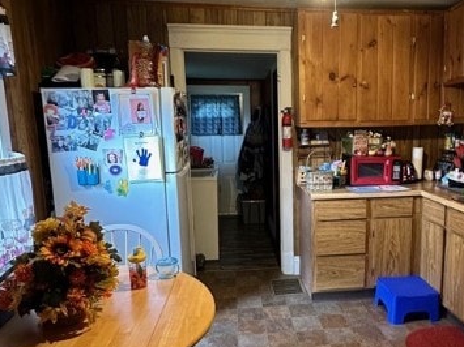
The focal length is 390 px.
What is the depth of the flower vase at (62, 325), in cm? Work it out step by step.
Endpoints: (41, 332), (89, 322)
Physical size ≈ 16.9 cm
Apparent size = sqrt((89 - 41)^2 + (332 - 322)^2) = 49 px
Distance = focal length * physical size / apparent size = 390 * 16.9 / 49 = 134.5 cm
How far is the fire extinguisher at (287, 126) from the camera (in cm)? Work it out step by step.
Endpoints: (287, 107), (287, 150)
Physical size ≈ 37.9 cm
Apparent size = 150 - 107 = 43 px
Distance = focal length * physical size / apparent size = 390 * 37.9 / 43 = 343.7 cm
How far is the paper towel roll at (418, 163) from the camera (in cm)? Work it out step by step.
Endpoints: (417, 146), (417, 179)
Physical size ≈ 29.9 cm
Apparent size = 179 - 146 = 33 px
Distance = focal length * physical size / apparent size = 390 * 29.9 / 33 = 353.4 cm
